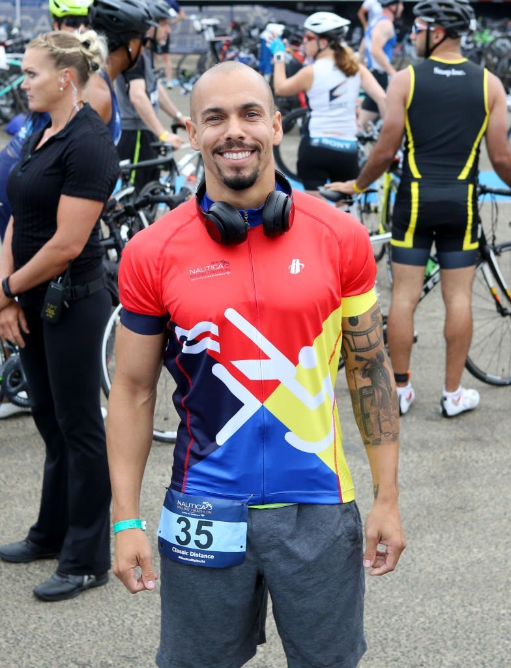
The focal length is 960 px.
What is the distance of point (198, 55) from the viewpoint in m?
22.9

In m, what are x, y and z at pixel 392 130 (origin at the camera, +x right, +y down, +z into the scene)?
(0.74, -1.11, 5.26)

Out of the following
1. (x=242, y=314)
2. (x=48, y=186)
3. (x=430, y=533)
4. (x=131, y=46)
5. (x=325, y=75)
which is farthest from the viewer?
(x=325, y=75)

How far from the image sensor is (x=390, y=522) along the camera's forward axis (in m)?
2.38

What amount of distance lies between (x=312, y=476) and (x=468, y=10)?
3.68m

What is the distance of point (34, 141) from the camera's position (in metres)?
3.66

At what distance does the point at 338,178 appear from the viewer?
7.95 meters

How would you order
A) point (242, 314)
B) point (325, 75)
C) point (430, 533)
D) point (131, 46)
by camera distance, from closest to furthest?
point (242, 314) → point (430, 533) → point (131, 46) → point (325, 75)

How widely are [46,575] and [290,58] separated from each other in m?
13.3

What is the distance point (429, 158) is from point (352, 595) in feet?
11.2

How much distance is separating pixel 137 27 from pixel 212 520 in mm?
3585

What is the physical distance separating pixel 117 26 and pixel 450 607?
3357 millimetres

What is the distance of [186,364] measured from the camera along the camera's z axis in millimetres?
2293

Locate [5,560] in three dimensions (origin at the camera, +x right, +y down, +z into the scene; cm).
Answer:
(-107, 97, 413)

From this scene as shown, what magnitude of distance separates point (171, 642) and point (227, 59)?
733 inches

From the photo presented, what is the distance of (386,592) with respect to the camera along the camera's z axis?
3.91 m

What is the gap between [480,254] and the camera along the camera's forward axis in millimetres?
5832

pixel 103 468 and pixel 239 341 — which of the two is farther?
pixel 103 468

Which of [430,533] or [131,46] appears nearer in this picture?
[430,533]

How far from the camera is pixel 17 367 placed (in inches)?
217

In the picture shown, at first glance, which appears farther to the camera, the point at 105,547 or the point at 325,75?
the point at 325,75

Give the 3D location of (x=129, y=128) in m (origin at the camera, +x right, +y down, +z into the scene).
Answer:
(-0.99, -1.61, 7.55)

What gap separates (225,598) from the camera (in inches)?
89.0
